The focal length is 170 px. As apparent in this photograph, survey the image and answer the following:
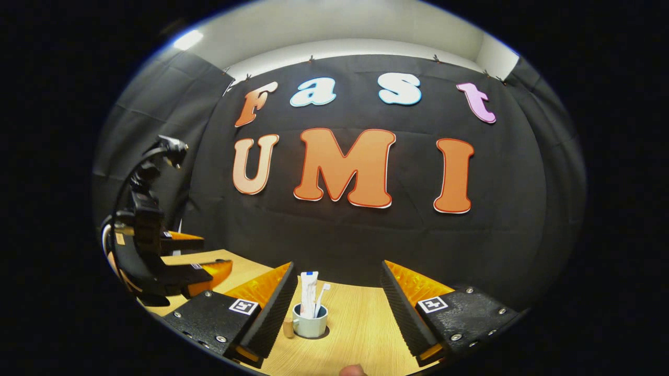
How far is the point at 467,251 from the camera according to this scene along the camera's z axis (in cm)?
44.5

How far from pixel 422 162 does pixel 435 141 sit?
0.110 meters

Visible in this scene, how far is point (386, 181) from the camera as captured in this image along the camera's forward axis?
528 mm

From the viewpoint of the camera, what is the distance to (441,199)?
48.0 cm

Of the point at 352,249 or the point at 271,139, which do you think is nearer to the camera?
the point at 352,249

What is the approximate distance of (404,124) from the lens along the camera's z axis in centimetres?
51.3

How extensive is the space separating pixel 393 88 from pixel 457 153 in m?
0.385

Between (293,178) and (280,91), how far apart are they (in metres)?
0.543

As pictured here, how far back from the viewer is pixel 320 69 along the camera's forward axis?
2.013 ft

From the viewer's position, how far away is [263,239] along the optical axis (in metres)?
0.657

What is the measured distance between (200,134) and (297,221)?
0.964 metres

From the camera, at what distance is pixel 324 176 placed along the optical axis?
58.0 centimetres

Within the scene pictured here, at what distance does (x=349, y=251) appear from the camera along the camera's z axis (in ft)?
1.837

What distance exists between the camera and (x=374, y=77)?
543mm

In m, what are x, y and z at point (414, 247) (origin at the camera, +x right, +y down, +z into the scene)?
(0.273, 0.217, 0.503)

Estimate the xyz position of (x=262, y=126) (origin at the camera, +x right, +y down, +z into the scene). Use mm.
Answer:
(-349, -358, 673)

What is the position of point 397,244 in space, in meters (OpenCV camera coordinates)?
(0.210, 0.203, 0.519)

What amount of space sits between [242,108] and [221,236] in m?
0.822

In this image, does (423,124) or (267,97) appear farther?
(267,97)

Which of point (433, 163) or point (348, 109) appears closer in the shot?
point (433, 163)

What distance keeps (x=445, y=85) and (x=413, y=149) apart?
43.6 centimetres
